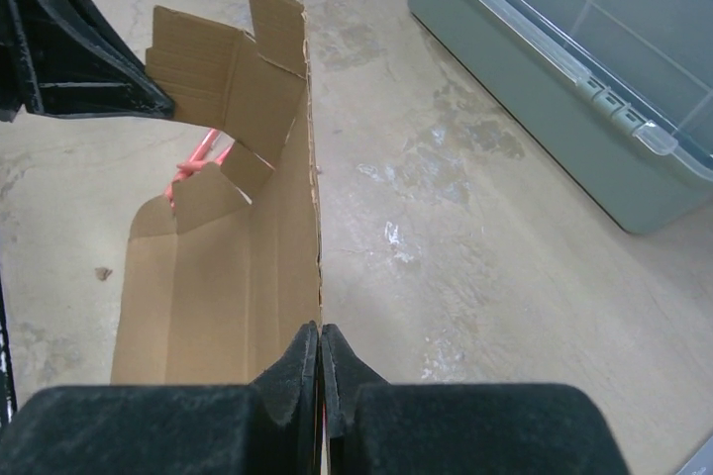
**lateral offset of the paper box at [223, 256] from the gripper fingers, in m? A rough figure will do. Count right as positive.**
-0.09

